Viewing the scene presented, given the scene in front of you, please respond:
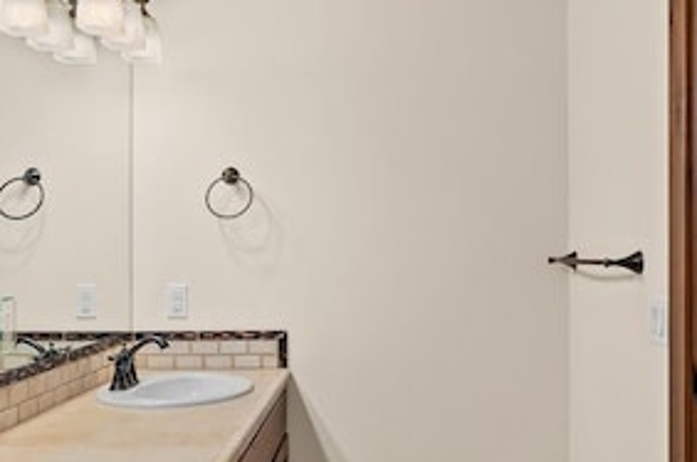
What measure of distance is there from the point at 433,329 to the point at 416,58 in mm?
962

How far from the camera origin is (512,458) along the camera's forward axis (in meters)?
2.74

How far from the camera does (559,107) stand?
2.83 m

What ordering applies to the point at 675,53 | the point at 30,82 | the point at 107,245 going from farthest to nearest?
1. the point at 107,245
2. the point at 30,82
3. the point at 675,53

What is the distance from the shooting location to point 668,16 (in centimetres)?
187

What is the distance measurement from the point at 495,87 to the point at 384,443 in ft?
4.34

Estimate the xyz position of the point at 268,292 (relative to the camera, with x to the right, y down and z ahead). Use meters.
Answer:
(-0.29, 0.23, 2.81)

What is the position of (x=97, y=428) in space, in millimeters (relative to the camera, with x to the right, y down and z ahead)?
(-591, 468, 1814)

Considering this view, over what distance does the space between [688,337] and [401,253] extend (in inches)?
50.0

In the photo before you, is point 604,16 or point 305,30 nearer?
point 604,16

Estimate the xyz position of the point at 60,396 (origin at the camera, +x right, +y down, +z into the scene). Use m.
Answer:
(-0.81, 0.47, 2.18)

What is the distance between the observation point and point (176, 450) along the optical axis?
5.20 feet

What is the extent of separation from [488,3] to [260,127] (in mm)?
909

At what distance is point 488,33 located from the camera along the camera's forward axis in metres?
2.87

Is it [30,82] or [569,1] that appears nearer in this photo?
[30,82]

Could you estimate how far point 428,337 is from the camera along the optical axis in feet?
9.14

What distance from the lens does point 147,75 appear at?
2865 mm

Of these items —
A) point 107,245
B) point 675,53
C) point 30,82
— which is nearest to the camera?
point 675,53

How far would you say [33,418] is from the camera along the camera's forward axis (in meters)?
1.97

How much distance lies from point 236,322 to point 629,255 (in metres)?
1.37

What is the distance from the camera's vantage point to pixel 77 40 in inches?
96.8

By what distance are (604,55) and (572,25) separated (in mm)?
428

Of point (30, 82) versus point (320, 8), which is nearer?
point (30, 82)
